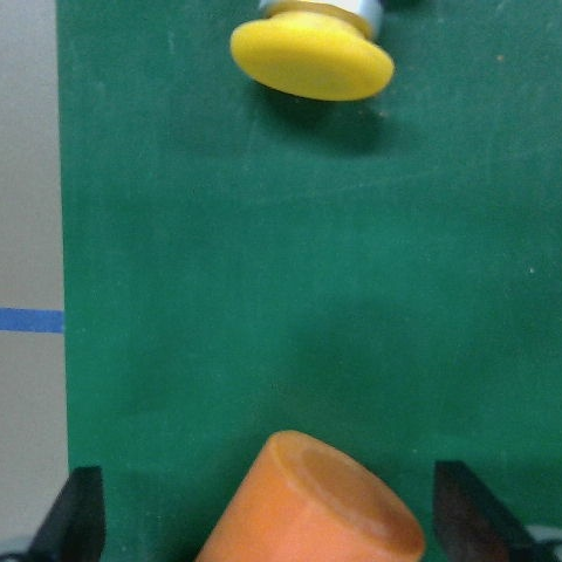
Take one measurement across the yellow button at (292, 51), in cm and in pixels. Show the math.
Physical size ≈ 4.0 cm
Edges: (231, 41), (393, 68)
Size in the image = √((393 − 231)² + (68 − 41)²) = 164 px
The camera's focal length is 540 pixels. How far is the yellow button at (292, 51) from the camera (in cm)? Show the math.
Depth = focal length × physical size / size in the image = 540 × 4.0 / 164 = 13.2 cm
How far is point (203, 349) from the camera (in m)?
0.16
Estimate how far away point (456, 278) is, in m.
0.15
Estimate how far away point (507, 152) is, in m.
0.14
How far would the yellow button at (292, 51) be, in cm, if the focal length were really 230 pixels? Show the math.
Depth = focal length × physical size / size in the image = 230 × 4.0 / 164 = 5.6 cm
